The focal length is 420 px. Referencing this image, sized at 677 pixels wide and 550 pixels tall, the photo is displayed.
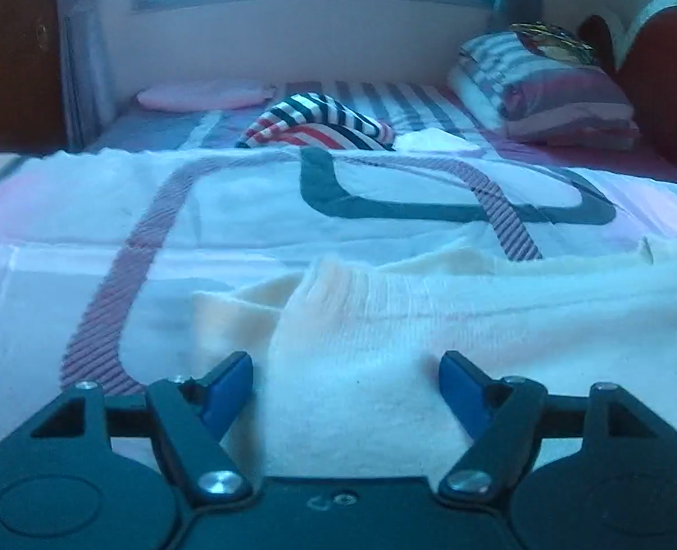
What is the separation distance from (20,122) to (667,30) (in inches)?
108.24

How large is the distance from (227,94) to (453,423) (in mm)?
1514

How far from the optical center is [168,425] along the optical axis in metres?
0.080

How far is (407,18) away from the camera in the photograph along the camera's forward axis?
1.492 m

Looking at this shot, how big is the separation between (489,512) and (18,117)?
2.291 m

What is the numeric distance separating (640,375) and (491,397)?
0.383ft

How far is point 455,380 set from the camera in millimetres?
131

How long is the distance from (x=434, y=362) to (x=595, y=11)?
1.921 m

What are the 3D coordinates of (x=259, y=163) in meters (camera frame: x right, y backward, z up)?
(-0.065, -0.331, 0.091)

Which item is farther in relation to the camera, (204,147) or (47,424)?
(204,147)

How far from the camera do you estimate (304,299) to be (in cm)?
19.2

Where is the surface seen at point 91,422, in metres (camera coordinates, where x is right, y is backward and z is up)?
(-0.052, -0.074, -0.031)

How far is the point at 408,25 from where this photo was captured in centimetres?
151.0

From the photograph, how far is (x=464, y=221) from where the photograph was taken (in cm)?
26.8

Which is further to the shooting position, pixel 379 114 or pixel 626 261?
pixel 379 114

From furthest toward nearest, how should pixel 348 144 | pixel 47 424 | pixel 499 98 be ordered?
1. pixel 499 98
2. pixel 348 144
3. pixel 47 424

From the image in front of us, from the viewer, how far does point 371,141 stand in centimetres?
74.8

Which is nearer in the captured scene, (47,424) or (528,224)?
(47,424)

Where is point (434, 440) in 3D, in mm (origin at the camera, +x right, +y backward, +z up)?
(34, -139, -59)

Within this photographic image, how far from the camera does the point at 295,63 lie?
1.572 meters

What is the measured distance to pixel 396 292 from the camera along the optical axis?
0.202m

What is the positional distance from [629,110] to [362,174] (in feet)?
3.974

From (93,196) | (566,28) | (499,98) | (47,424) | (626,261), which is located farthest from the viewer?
(566,28)
